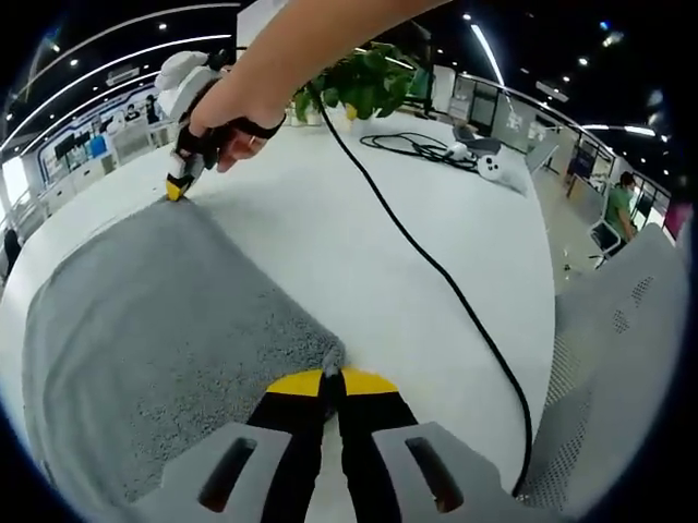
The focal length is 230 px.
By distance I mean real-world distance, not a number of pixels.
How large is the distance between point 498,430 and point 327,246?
0.204 m

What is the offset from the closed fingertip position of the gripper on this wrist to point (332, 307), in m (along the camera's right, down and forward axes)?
(-0.004, -0.021, 0.037)

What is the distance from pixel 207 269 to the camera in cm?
16.7

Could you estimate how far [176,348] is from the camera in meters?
0.116

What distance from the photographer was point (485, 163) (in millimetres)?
411

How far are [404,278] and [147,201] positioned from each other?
0.412 metres

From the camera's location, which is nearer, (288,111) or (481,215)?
(481,215)

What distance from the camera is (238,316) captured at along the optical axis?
0.460 feet

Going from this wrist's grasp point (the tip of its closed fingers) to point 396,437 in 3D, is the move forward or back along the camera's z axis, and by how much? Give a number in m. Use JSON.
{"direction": "back", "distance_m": 0.069}

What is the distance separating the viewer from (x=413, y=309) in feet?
0.537

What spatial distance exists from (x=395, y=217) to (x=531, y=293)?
6.95 inches

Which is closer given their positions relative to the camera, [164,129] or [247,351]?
[247,351]

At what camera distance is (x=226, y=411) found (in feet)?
0.315

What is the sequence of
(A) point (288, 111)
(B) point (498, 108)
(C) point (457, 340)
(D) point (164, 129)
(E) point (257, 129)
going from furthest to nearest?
(B) point (498, 108) > (D) point (164, 129) > (A) point (288, 111) > (E) point (257, 129) > (C) point (457, 340)

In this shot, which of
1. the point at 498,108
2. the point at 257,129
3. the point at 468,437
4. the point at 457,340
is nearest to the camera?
the point at 468,437

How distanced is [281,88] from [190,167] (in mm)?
153

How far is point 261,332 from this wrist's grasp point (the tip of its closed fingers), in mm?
49

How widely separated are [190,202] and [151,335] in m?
0.193

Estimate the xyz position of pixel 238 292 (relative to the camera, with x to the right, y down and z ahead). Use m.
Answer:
(-0.074, 0.019, 0.154)

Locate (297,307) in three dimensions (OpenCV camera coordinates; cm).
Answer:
(-2.9, 2.8, 15.1)

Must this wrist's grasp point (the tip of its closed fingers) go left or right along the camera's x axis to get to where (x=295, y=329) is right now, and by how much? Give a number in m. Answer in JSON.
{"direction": "left", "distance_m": 0.026}

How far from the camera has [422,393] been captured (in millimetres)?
118

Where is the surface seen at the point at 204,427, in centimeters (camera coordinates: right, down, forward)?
(-7.4, 8.8, 8.6)

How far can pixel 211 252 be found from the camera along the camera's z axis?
18.5cm

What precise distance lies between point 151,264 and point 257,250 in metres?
0.108

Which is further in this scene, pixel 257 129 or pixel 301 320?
pixel 257 129

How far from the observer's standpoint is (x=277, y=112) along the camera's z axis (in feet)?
0.547
